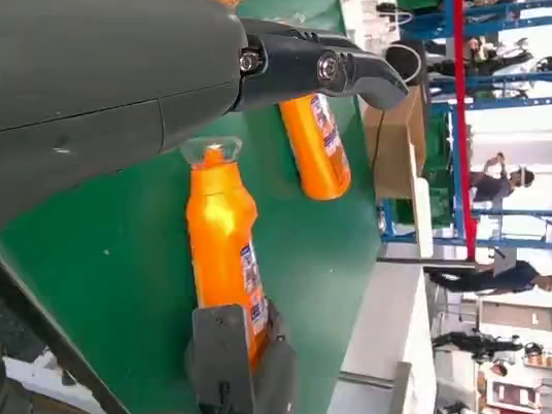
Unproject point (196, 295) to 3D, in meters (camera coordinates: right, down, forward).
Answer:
(-0.088, 0.097, 0.493)

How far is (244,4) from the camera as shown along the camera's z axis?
56.0 centimetres

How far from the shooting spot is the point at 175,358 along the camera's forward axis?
1.536 feet

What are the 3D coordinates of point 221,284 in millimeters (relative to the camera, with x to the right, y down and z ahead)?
(-52, 75, 430)

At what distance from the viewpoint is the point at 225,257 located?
428 millimetres

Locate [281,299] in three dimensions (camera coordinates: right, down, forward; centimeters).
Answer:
(0.9, 13.9, 67.1)

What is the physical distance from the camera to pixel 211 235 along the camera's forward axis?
1.392 feet

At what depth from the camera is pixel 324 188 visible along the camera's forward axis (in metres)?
0.680

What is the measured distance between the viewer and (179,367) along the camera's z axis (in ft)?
1.553

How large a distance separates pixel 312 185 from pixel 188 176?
259 mm

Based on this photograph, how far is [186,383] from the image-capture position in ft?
1.595

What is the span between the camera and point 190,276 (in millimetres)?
483

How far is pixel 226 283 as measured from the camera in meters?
0.430

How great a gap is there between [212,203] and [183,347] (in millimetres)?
167
